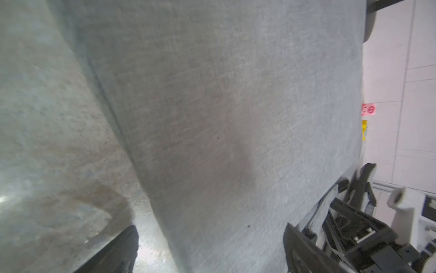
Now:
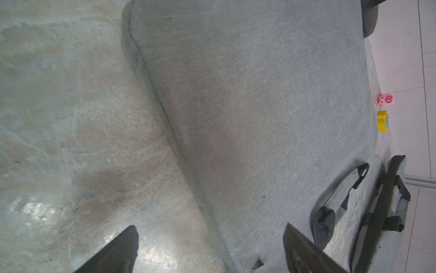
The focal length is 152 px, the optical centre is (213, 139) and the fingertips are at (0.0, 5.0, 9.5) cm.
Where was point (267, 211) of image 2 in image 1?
[250, 242]
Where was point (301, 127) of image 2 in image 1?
[300, 144]
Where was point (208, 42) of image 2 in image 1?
[196, 20]
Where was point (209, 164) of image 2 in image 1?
[183, 196]
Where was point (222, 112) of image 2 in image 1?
[208, 123]
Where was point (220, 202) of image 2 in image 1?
[195, 242]
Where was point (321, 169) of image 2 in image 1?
[313, 191]
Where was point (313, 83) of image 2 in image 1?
[319, 95]
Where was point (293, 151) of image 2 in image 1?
[288, 172]
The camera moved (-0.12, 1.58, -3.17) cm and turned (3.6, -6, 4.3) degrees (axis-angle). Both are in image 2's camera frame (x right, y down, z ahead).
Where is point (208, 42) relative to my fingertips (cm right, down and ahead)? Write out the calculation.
Same point in image 1: (196, 20)
Lens distortion: small
Corrected for the turn = (196, 20) rotated by (-3.6, 6, -4.3) degrees = (204, 37)
Disparity in y = 37 − 42 = -5 px, too small to triangulate
Depth by eye ≈ 11.3 cm
Right of the camera ≈ -0.3 cm
Down from the camera ≈ -6.8 cm
Offset = (right, down, depth) − fingertips = (-0.3, -6.8, 11.3) − (0.0, 5.0, 9.5) = (-0.3, -11.8, 1.8) cm
Between the fingers? no
